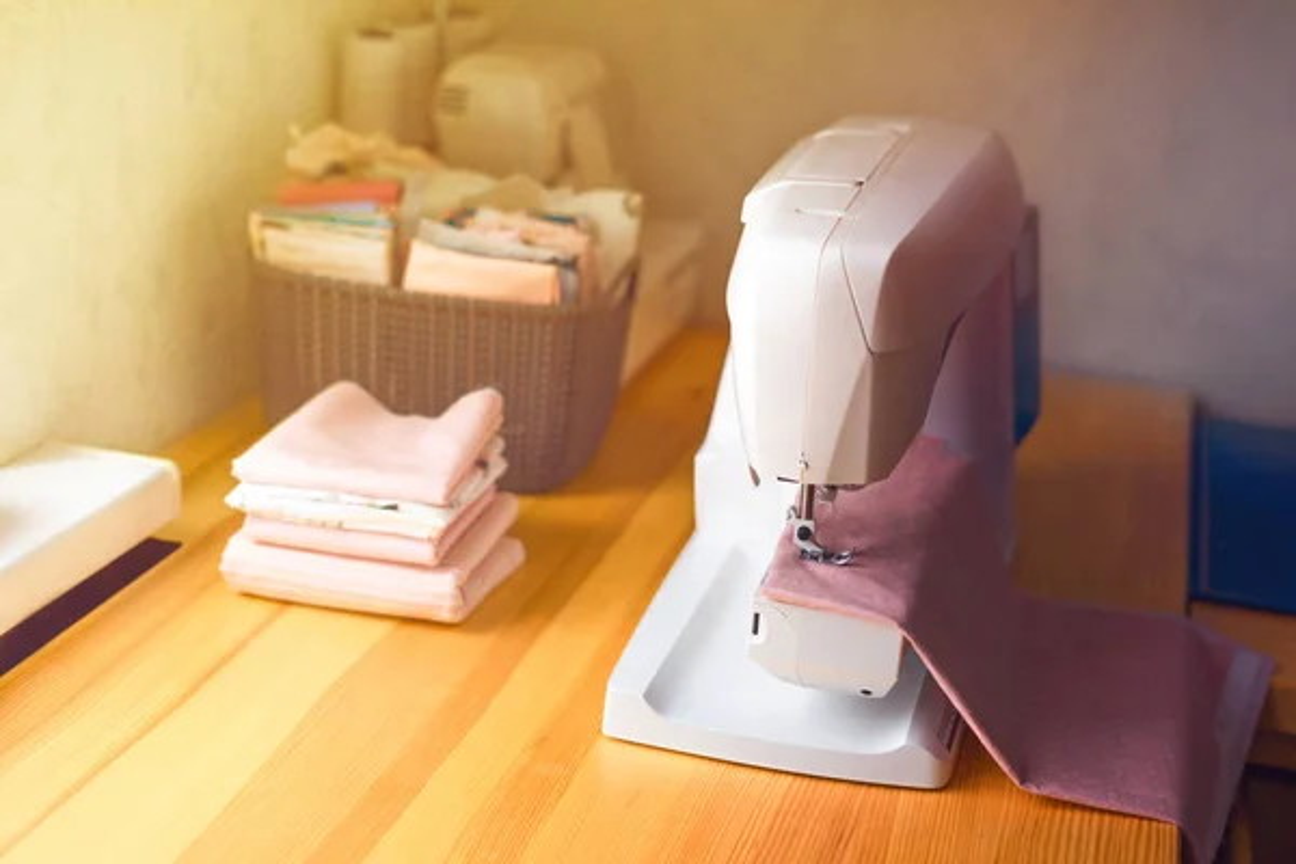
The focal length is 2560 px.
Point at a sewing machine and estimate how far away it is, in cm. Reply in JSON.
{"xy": [824, 424], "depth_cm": 123.5}
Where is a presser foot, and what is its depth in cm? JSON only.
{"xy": [808, 528], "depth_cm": 127.5}
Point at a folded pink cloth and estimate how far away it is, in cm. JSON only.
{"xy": [383, 577], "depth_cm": 139.7}
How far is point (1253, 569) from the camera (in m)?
1.526
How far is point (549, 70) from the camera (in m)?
1.795
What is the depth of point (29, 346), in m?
1.467
